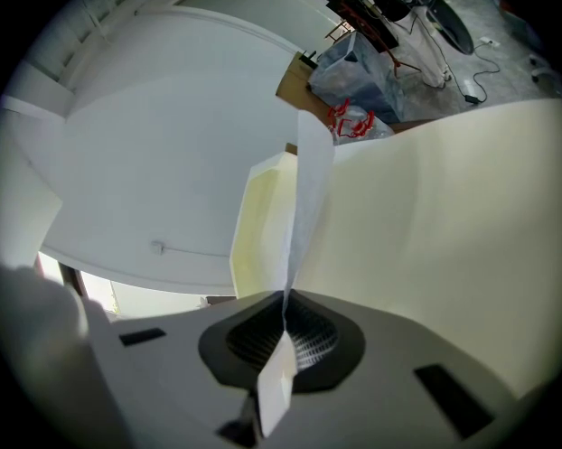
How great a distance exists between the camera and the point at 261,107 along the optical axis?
2.832ft

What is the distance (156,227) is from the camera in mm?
771

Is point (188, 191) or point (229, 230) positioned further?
point (229, 230)

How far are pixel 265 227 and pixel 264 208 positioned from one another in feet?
0.17

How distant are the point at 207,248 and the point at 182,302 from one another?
1.05 meters

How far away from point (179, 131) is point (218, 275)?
1.12 metres

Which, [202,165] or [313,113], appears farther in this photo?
[313,113]

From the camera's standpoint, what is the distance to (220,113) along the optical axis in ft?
2.50

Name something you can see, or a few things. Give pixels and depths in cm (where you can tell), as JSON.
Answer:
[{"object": "paper", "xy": [307, 196]}, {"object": "box", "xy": [258, 229], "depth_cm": 38.7}]

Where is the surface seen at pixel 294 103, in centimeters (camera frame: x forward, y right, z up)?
(94.8, 11.0, 104.6)

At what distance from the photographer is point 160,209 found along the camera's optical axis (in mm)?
759

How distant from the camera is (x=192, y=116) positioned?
690mm

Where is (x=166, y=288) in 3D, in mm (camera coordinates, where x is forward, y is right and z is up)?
(856, -918, -517)

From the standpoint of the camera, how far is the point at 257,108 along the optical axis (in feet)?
2.81

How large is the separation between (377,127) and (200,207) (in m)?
1.17

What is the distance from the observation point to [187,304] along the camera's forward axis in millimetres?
1359

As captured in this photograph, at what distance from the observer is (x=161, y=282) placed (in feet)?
2.75

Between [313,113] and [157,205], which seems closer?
[157,205]
